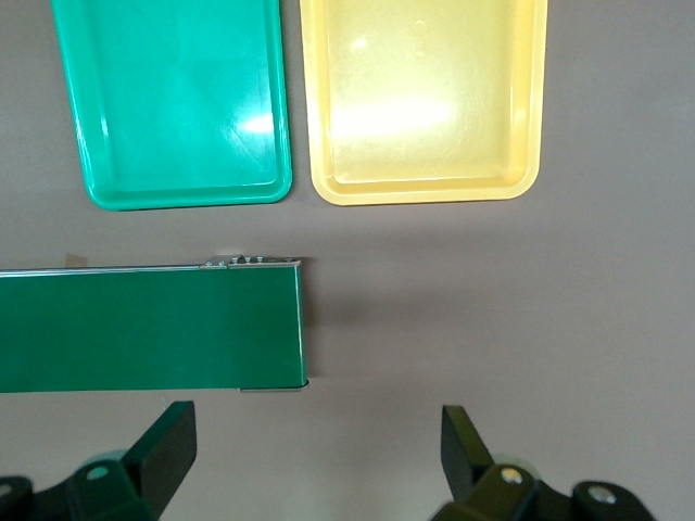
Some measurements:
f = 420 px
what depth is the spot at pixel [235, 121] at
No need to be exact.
51 cm, roughly.

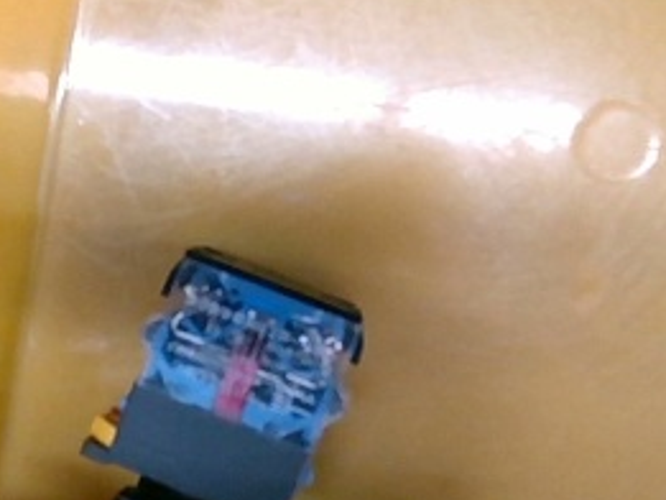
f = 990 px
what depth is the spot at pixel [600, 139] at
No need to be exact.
19 cm, roughly.

